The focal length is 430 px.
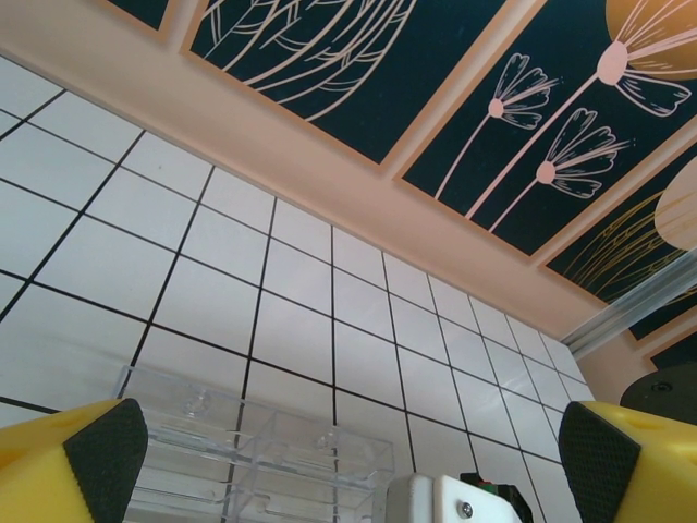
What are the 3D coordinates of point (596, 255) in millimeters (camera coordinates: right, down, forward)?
(472, -16, 809)

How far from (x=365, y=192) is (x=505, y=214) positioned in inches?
9.76

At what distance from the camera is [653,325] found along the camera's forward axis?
33.35 inches

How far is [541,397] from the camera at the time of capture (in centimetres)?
70.5

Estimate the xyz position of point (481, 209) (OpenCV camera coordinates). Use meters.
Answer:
(0.230, -0.092, 0.731)

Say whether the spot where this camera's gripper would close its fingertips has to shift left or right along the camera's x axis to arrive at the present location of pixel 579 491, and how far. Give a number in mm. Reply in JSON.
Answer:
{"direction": "right", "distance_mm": 46}

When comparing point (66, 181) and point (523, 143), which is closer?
point (66, 181)

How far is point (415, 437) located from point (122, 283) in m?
0.35

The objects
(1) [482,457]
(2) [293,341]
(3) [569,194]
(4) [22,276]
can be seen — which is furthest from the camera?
(3) [569,194]

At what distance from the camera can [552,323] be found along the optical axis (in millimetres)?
922

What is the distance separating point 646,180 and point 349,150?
1.632 feet

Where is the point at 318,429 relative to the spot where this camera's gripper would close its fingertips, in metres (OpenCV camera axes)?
(-0.028, 0.127, 0.323)

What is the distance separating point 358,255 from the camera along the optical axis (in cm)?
67.5

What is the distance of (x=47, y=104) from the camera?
503 millimetres

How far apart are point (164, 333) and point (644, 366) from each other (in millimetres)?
874

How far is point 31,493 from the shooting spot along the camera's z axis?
6.3 centimetres

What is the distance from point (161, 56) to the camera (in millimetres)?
558

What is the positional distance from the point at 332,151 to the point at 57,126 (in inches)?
13.83

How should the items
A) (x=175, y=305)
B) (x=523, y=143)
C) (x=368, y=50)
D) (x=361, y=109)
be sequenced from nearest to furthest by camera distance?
(x=175, y=305), (x=368, y=50), (x=361, y=109), (x=523, y=143)

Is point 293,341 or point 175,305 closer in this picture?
point 175,305

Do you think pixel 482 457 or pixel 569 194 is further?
pixel 569 194

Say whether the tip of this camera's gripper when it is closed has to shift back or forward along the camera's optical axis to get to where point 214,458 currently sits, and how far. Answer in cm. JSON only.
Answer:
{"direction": "forward", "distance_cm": 24.8}

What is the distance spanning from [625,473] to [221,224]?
51.4 cm

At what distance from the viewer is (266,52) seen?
0.56 metres

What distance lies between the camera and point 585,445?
0.09 m

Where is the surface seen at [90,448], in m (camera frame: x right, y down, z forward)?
(-0.046, 0.033, 0.076)

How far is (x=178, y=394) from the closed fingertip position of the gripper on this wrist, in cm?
31.2
